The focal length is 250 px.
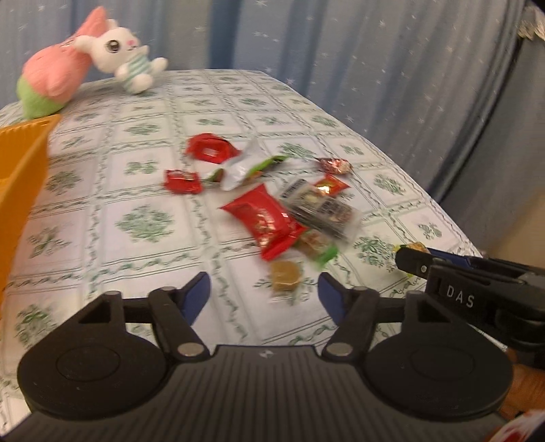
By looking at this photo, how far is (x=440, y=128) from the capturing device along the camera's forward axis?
0.871 metres

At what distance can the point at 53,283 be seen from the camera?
0.142m

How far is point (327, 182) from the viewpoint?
0.874ft

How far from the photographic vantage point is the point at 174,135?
0.306 meters

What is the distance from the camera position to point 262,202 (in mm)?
205

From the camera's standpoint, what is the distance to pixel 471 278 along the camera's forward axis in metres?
0.092

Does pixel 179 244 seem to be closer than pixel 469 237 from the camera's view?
Yes

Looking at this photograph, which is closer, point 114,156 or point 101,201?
point 101,201

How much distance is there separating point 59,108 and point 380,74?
0.881m

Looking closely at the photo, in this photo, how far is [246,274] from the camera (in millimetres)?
187

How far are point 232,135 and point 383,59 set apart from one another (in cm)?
66.1

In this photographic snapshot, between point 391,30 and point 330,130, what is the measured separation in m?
0.552

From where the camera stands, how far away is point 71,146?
0.857ft

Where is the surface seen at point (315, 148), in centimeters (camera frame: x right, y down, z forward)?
(7.2, -9.7, 35.2)

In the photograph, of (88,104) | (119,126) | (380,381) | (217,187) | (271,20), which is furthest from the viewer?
(271,20)

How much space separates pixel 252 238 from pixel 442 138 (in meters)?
1.099

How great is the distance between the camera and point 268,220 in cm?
19.6

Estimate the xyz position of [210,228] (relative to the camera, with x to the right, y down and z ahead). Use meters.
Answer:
(-0.047, 0.011, 0.213)

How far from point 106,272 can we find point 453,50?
4.046ft

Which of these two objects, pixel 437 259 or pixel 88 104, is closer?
pixel 437 259

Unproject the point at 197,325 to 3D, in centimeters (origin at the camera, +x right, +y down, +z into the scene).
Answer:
(-4.5, 7.2, 15.2)

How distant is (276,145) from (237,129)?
6.1 cm

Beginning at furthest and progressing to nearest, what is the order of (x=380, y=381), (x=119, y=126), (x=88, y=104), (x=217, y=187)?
(x=88, y=104), (x=119, y=126), (x=217, y=187), (x=380, y=381)
